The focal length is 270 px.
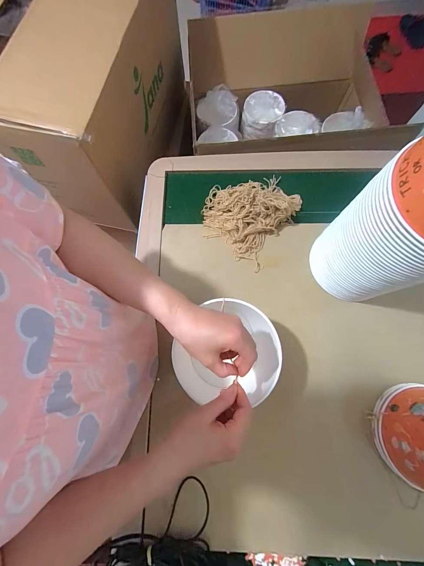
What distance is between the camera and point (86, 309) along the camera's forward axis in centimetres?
28.9

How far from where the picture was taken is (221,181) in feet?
2.077

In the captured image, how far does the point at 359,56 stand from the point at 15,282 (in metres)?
1.377

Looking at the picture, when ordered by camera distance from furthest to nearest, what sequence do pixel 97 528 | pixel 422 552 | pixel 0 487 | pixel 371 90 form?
pixel 371 90 → pixel 422 552 → pixel 97 528 → pixel 0 487

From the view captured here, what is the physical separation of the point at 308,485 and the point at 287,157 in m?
0.686

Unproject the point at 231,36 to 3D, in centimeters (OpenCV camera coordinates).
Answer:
(7.5, -96.7, 99.9)

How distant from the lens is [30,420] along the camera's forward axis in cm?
21.9

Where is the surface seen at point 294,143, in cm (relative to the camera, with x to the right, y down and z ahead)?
(23.3, -39.7, 74.1)

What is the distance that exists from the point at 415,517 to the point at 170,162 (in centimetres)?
83.5

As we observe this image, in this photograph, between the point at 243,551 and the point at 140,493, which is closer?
the point at 140,493

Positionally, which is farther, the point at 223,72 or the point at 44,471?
the point at 223,72

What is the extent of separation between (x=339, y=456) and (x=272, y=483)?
0.137 m

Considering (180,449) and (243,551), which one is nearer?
(180,449)

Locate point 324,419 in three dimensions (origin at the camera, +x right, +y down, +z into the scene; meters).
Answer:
(0.225, 0.270, 0.554)

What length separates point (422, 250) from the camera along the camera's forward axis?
1.168 ft

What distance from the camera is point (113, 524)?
0.290 meters

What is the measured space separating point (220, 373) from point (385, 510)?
429 millimetres

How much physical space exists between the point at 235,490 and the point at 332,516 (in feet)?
0.556

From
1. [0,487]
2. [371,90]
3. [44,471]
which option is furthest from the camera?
[371,90]

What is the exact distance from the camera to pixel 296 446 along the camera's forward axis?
1.787 feet

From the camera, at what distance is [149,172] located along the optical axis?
64.4 cm

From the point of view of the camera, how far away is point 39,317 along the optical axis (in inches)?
9.17

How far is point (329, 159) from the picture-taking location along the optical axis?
633 millimetres
